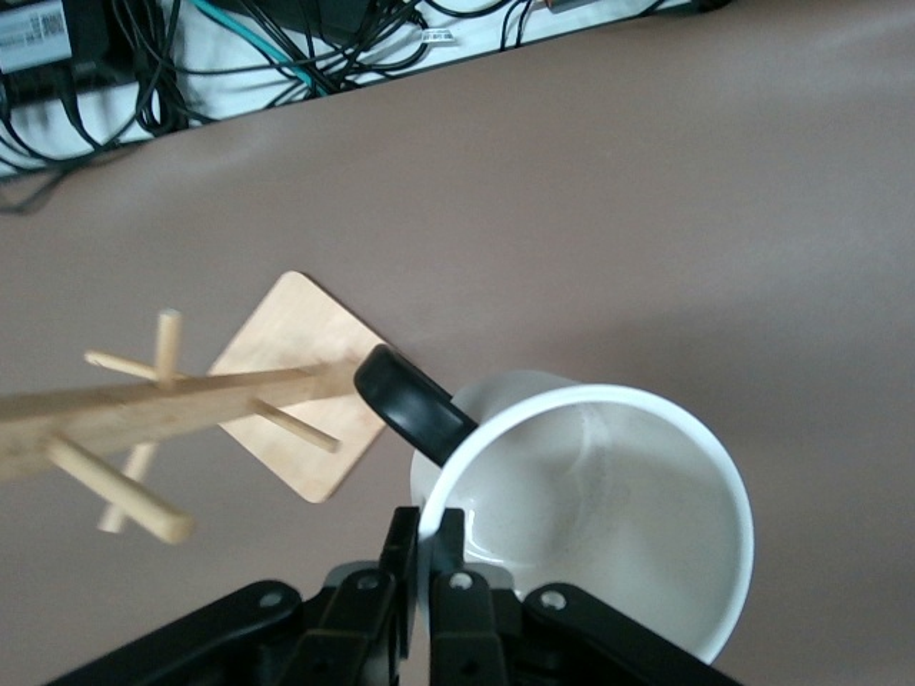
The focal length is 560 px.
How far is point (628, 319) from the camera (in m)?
0.495
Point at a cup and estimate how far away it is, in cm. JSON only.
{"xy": [595, 486], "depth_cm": 21.7}
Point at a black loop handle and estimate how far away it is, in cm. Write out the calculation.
Location: (415, 406)
Edge pixels: (391, 428), (431, 380)
Span in pixels = √((431 − 391)² + (428 − 380)²) = 62 px
Actual span ≈ 1.7 cm
Distance = focal length × actual span / span in pixels = 560 × 1.7 / 62 = 15.4 cm
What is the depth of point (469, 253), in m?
0.510
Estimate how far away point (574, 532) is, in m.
0.218
